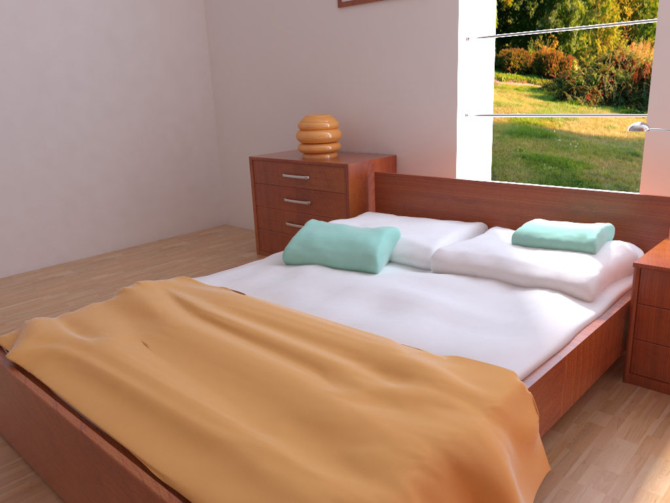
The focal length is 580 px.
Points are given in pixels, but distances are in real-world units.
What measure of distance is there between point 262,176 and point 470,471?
8.64 feet

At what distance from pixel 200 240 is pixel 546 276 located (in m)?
2.75

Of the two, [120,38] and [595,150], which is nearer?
[120,38]

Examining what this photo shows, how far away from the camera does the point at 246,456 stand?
1.11 m

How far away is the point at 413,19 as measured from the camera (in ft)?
9.87

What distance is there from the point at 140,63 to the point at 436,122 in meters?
2.08

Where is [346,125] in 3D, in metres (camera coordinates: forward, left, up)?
(3.49, -0.07, 0.76)

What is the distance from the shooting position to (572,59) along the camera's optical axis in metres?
4.44

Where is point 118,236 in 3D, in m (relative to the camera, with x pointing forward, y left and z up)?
(3.94, 1.47, 0.10)

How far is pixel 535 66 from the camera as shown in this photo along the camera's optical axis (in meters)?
4.59

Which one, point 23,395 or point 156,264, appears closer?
point 23,395

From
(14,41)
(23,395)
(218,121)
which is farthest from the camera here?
(218,121)

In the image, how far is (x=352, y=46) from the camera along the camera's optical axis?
3.32 m

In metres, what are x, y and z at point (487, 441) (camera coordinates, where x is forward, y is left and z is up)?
(1.16, -0.30, -0.38)

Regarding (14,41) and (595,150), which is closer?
(14,41)

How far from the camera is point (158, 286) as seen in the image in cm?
210

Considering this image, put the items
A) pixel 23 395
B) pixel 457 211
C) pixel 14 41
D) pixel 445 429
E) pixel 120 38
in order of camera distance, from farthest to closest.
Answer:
1. pixel 120 38
2. pixel 14 41
3. pixel 457 211
4. pixel 23 395
5. pixel 445 429

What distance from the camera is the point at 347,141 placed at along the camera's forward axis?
351 centimetres

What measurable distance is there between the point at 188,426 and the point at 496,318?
3.28 feet

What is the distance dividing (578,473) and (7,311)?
2667 mm

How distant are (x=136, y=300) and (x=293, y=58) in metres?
2.23

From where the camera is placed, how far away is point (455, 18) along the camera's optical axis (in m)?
2.85

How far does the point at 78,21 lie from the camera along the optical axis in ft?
11.6
